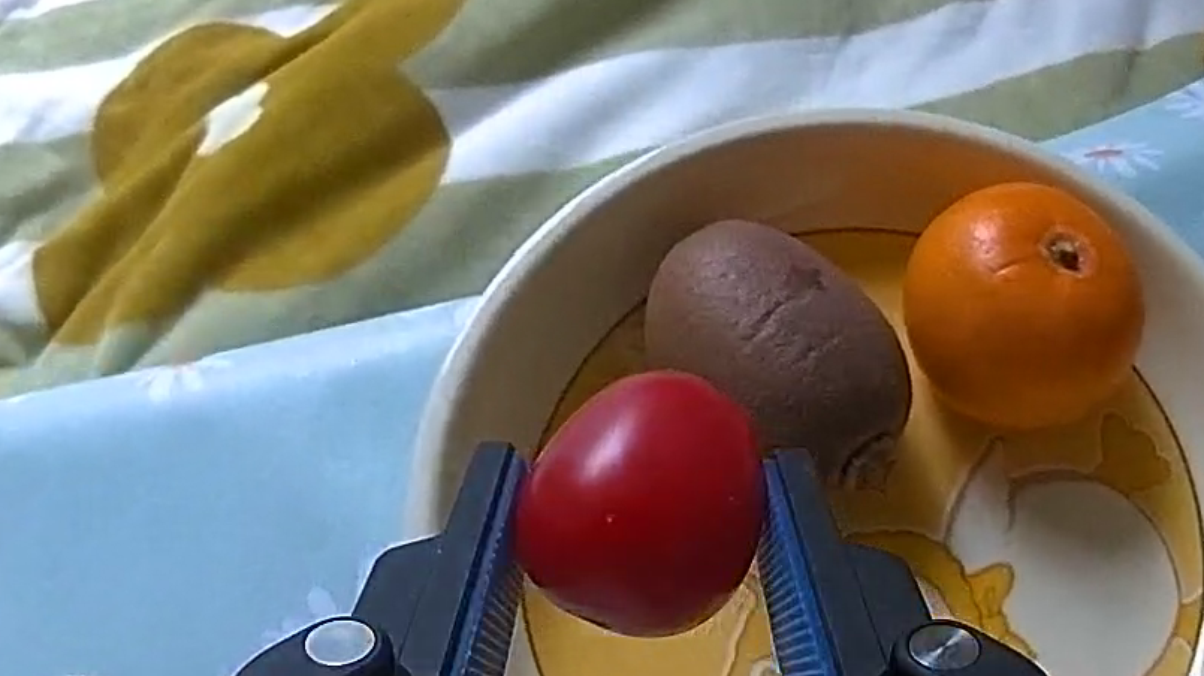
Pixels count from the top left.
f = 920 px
Can you estimate how wide the red tomato at <637, 506> actually is? Just about 2.8 centimetres.
Roughly how far is the kiwi at <745, 310> from the red tomato at <637, 506> in the actual scene? roughly 8.5 centimetres
between the kiwi and the red tomato at <637, 506> which is further from camera The more distant is the kiwi.
